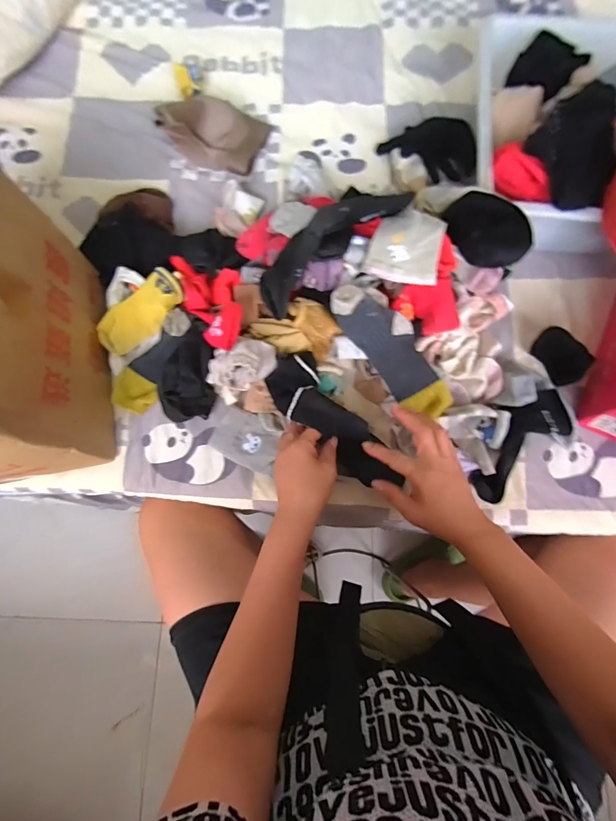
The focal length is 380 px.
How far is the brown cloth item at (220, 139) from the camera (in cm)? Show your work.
Opposite edges: (154, 107), (255, 161)
Actual size ≈ 19.5 cm
Apparent size = √((255 − 154)² + (161 − 107)²) = 115 px
Depth = focal length × actual size / apparent size = 380 × 19.5 / 115 = 64.4 cm
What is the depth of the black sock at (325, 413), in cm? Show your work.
Opposite edges: (289, 353), (399, 486)
Actual size ≈ 23.0 cm
Apparent size = √((399 − 289)² + (486 − 353)²) = 173 px
Depth = focal length × actual size / apparent size = 380 × 23.0 / 173 = 50.5 cm
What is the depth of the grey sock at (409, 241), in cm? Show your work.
Opposite edges: (413, 207), (391, 282)
Actual size ≈ 10.2 cm
Apparent size = √((413 − 391)² + (282 − 207)²) = 78 px
Depth = focal length × actual size / apparent size = 380 × 10.2 / 78 = 49.7 cm
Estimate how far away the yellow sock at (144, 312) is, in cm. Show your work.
Opposite edges: (102, 344), (179, 281)
Actual size ≈ 14.3 cm
Apparent size = √((179 − 102)² + (344 − 281)²) = 99 px
Depth = focal length × actual size / apparent size = 380 × 14.3 / 99 = 54.9 cm
